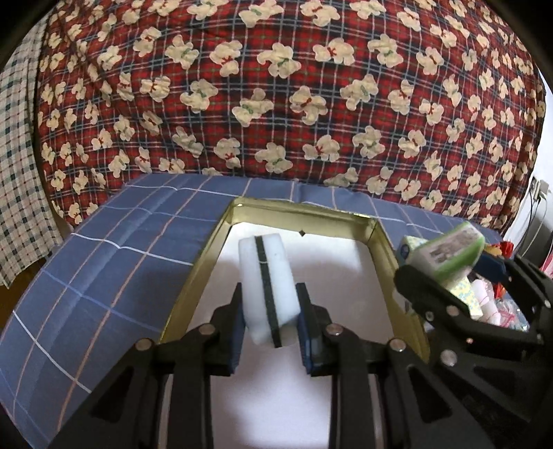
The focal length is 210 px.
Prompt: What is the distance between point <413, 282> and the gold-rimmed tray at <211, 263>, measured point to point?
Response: 18.5 cm.

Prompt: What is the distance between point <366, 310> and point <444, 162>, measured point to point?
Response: 45.8 cm.

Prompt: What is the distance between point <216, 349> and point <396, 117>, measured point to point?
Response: 46.6 cm.

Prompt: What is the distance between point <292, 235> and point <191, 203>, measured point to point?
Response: 18.4 cm.

